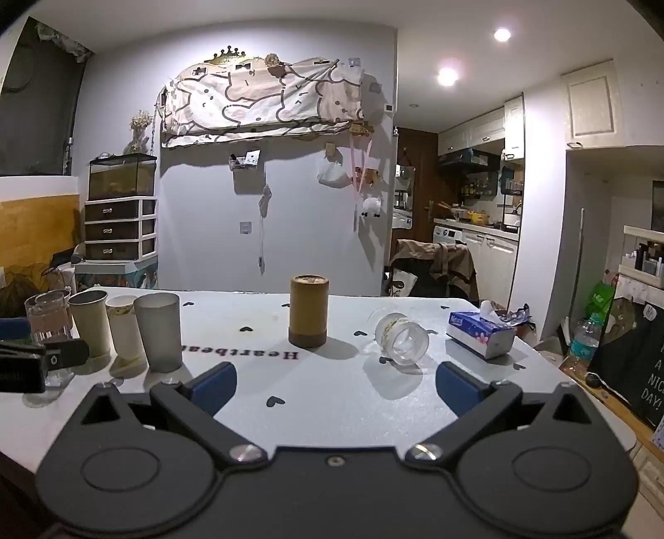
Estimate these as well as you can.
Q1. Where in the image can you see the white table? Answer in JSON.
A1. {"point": [332, 414]}

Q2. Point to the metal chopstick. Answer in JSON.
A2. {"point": null}

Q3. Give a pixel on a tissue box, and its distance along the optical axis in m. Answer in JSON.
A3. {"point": [483, 333], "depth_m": 0.50}

